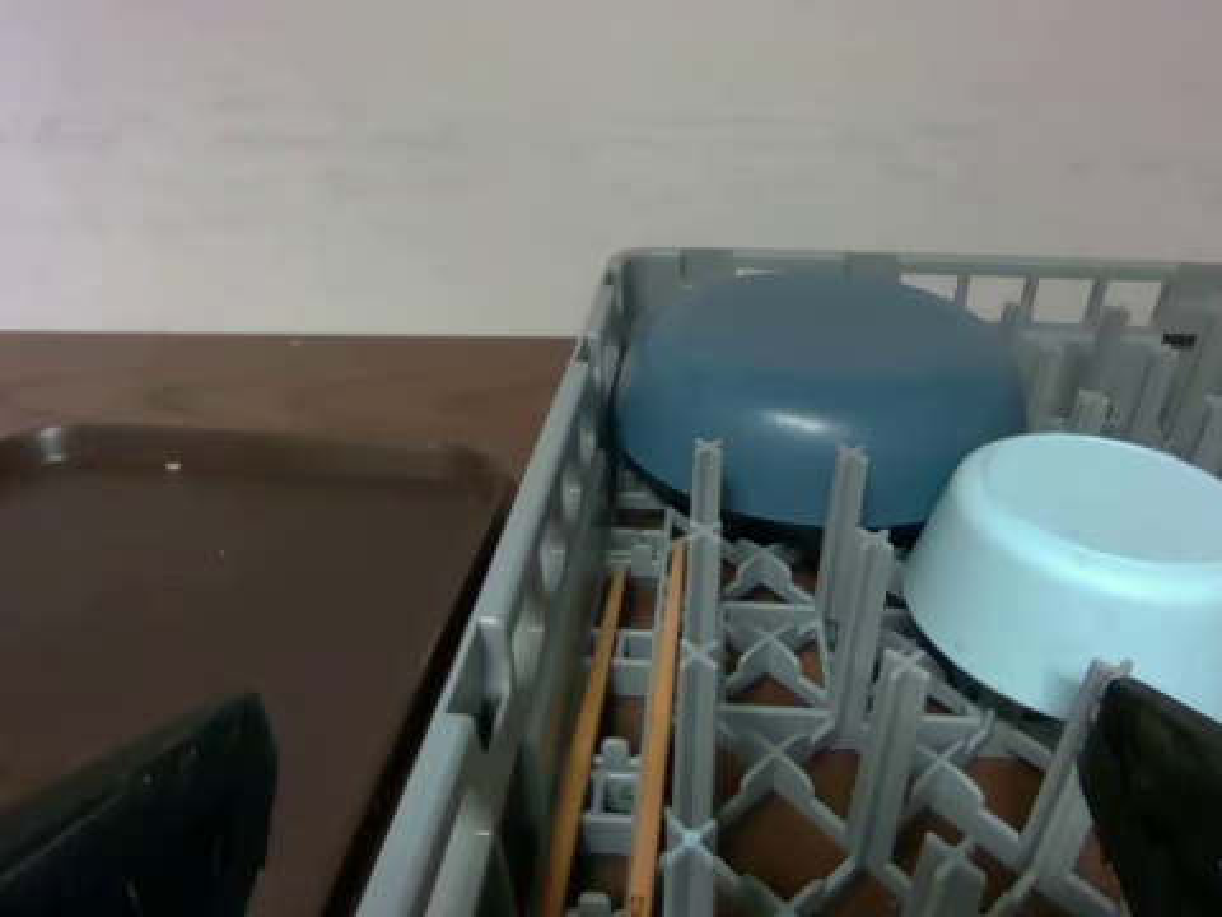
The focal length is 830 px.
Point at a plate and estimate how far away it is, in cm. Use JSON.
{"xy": [813, 383], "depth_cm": 33.0}
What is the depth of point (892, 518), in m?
0.323
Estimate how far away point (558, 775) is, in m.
0.263
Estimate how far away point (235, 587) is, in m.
0.366
